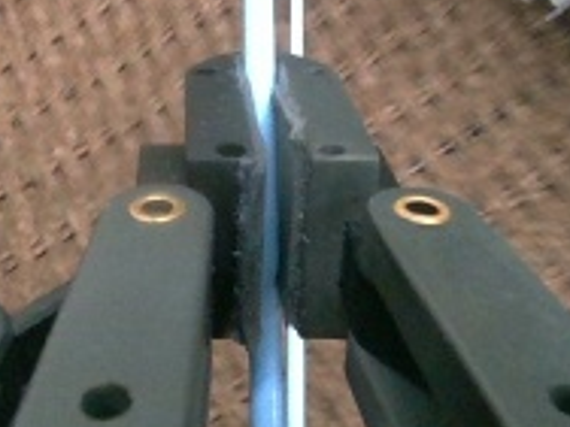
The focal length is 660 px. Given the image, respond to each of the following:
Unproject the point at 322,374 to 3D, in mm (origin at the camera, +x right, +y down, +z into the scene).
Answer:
(11, 48, 206)

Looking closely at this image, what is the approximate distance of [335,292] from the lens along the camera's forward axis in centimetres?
9.2

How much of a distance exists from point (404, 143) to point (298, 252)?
0.494 feet

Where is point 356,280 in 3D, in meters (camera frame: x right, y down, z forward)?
(0.009, 0.008, 0.087)

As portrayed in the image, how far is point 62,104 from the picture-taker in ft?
0.777

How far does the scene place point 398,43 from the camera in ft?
0.815

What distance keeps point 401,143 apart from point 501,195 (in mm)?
37

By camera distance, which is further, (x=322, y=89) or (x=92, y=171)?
(x=92, y=171)

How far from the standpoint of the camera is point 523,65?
0.807 feet

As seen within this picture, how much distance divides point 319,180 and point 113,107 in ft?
0.554

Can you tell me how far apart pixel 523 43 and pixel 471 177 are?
0.060 m

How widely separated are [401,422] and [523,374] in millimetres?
23

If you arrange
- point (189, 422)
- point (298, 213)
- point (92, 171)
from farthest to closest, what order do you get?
point (92, 171)
point (298, 213)
point (189, 422)

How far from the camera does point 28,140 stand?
23.1 cm

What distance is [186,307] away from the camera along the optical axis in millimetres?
64

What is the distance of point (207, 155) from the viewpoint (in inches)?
3.44

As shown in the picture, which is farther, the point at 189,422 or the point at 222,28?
the point at 222,28

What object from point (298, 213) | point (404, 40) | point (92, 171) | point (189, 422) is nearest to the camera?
point (189, 422)

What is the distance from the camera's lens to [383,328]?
8.4cm

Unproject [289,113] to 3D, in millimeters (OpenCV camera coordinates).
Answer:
(0, -15, 98)

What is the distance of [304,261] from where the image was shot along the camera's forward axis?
9.0 centimetres

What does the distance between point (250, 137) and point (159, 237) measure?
2.5cm
